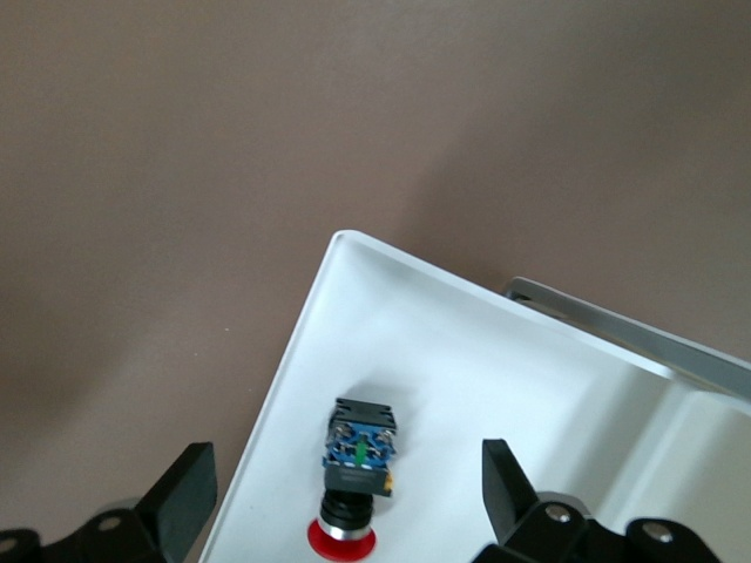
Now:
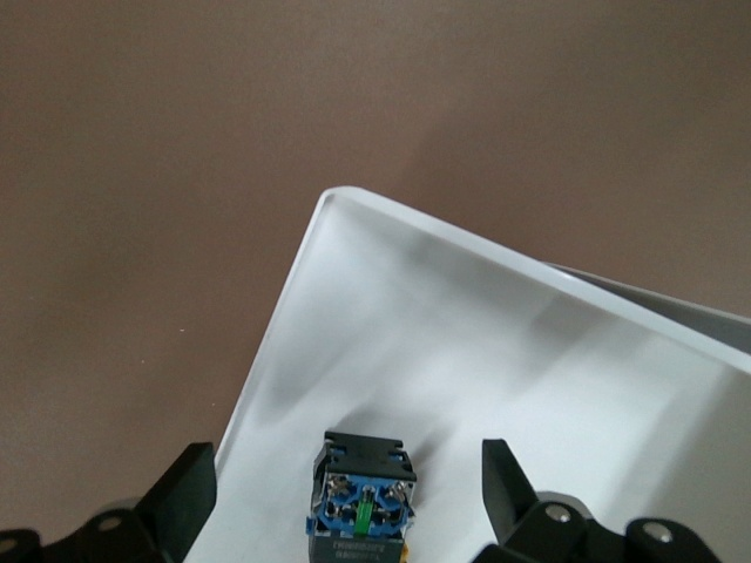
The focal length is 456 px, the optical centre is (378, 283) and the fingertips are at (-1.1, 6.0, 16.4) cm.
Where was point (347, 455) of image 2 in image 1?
[351, 411]
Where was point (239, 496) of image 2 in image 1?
[275, 444]
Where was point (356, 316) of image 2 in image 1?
[361, 321]
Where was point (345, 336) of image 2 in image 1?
[352, 335]
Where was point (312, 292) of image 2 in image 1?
[328, 304]
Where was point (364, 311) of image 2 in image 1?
[368, 318]
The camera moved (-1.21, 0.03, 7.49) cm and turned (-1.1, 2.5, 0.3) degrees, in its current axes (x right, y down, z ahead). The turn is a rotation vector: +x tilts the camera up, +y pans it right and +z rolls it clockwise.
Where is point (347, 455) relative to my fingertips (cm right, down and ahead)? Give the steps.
In image 1: (351, 411)
Lens distortion: small
Corrected for the turn = (351, 411) rotated by (1.1, -2.5, -0.3) degrees = (332, 402)
Disparity in y = 402 - 455 = -53 px
Pixels from centre = 402 - 283 = 119 px
Depth = (focal length × move down - pixels from centre × move ahead) / disparity = (456 × 0.03 - 119 × 7.49) / (-53) = (13.68 - 891.31) / (-53) = -877.63 / (-53) = 16.6 cm
Right of the camera = (x - centre x) × depth / focal length = (347 - 378) × 16.6 / 456 = -1.1 cm
Down from the camera = (y - centre y) × depth / focal length = (455 - 283) × 16.6 / 456 = 6.3 cm
Offset = (right, down, depth) - fingertips = (-1.1, 6.3, 16.6) - (-1.1, 6.0, 16.4) = (0.0, 0.3, 0.2) cm
Between the fingers? yes
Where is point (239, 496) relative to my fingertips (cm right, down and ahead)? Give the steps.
In image 1: (275, 444)
Lens distortion: small
Corrected for the turn = (275, 444) rotated by (1.1, -2.5, -0.3) degrees = (255, 436)
Disparity in y = 436 - 496 = -60 px
Pixels from centre = 436 - 283 = 153 px
Depth = (focal length × move down - pixels from centre × move ahead) / disparity = (456 × 0.03 - 153 × 7.49) / (-60) = (13.68 - 1145.97) / (-60) = -1132.29 / (-60) = 18.9 cm
Right of the camera = (x - centre x) × depth / focal length = (239 - 378) × 18.9 / 456 = -5.8 cm
Down from the camera = (y - centre y) × depth / focal length = (496 - 283) × 18.9 / 456 = 8.8 cm
Offset = (right, down, depth) - fingertips = (-5.8, 8.8, 18.9) - (-1.1, 6.0, 16.4) = (-4.7, 2.8, 2.5) cm
Between the fingers? no
